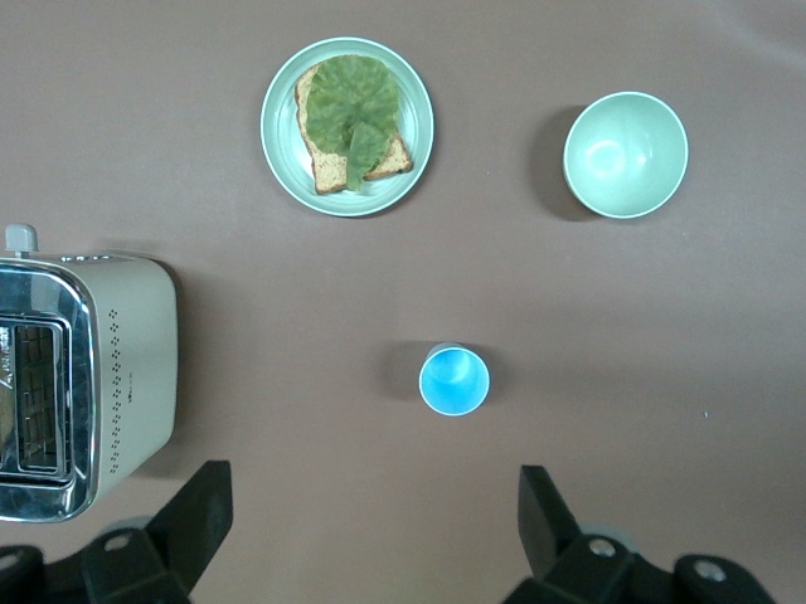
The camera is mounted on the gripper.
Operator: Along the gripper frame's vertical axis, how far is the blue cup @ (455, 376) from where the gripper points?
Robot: Down 0.062 m.
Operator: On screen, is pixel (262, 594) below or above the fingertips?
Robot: Below.
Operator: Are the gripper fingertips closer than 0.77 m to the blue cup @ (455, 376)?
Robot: Yes.
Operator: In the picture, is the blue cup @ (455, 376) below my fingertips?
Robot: No.
